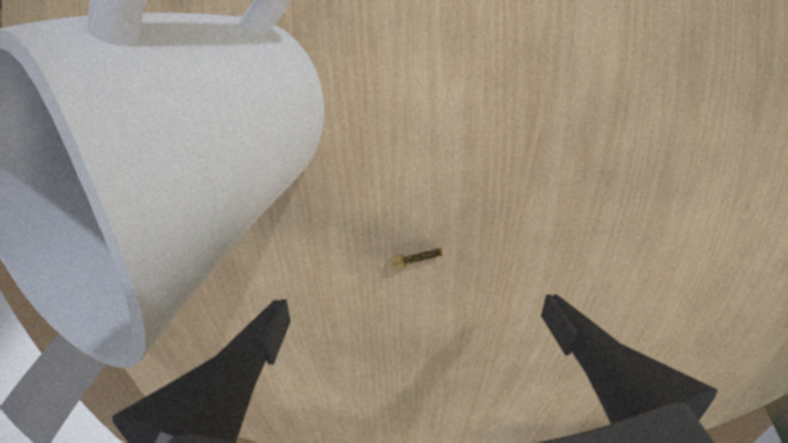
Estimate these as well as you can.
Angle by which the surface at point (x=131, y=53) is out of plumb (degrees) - 0°
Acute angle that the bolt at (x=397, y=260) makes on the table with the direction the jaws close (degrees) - 20°
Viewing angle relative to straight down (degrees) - 29°
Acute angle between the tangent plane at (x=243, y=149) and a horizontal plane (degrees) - 90°
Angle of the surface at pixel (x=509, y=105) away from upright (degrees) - 90°
